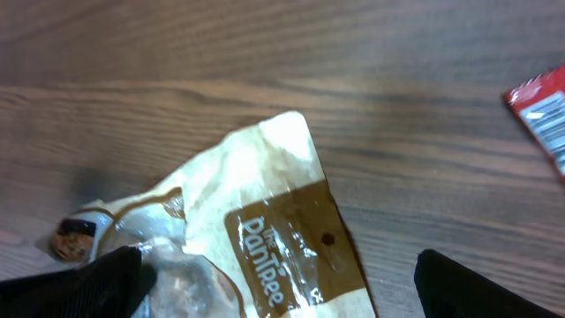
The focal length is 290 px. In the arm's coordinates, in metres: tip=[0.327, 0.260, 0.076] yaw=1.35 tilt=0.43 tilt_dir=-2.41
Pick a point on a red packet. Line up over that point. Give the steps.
Red packet: at (536, 100)
Going straight down, the gripper lands at: (329, 191)
Offset right in the image: about 0.093 m
Offset up in the image: about 0.054 m
Image right, in the arm's axes = (cos(yaw), sin(yaw)) = (cos(1.35), sin(1.35)) = (0.219, 0.976)
Image up, in the arm's axes = (-sin(yaw), cos(yaw)) = (-0.976, 0.219)
Move = offset right * image right + offset up * image up = 0.093 * (0.219, 0.976) + 0.054 * (-0.976, 0.219) = (-0.032, 0.103) m
New position = tip + move = (0.327, 0.260) + (-0.032, 0.103) = (0.295, 0.363) m
Distance to move = sqrt((-0.032)^2 + 0.103^2) = 0.108 m
Lined up already (within 0.02 m)? 0.108 >= 0.02, so no
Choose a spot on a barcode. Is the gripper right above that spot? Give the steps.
Barcode: at (542, 116)
Going straight down, the gripper lands at: (329, 191)
Offset right in the image: about 0.095 m
Offset up in the image: about 0.046 m
Image right, in the arm's axes = (cos(yaw), sin(yaw)) = (cos(1.35), sin(1.35)) = (0.219, 0.976)
Image up, in the arm's axes = (-sin(yaw), cos(yaw)) = (-0.976, 0.219)
Move = offset right * image right + offset up * image up = 0.095 * (0.219, 0.976) + 0.046 * (-0.976, 0.219) = (-0.024, 0.103) m
New position = tip + move = (0.327, 0.260) + (-0.024, 0.103) = (0.303, 0.363) m
Distance to move = sqrt((-0.024)^2 + 0.103^2) = 0.106 m
Lined up (within 0.02 m)? 0.106 >= 0.02, so no
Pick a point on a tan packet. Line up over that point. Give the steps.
Tan packet: at (256, 220)
Going straight down, the gripper lands at: (329, 191)
Offset right in the image: about -0.046 m
Offset up in the image: about -0.024 m
Image right, in the arm's axes = (cos(yaw), sin(yaw)) = (cos(1.35), sin(1.35)) = (0.219, 0.976)
Image up, in the arm's axes = (-sin(yaw), cos(yaw)) = (-0.976, 0.219)
Move = offset right * image right + offset up * image up = -0.046 * (0.219, 0.976) + (-0.024) * (-0.976, 0.219) = (0.013, -0.050) m
New position = tip + move = (0.327, 0.260) + (0.013, -0.050) = (0.340, 0.210) m
Distance to move = sqrt(0.013^2 + (-0.050)^2) = 0.052 m
Lined up already (within 0.02 m)? 0.052 >= 0.02, so no
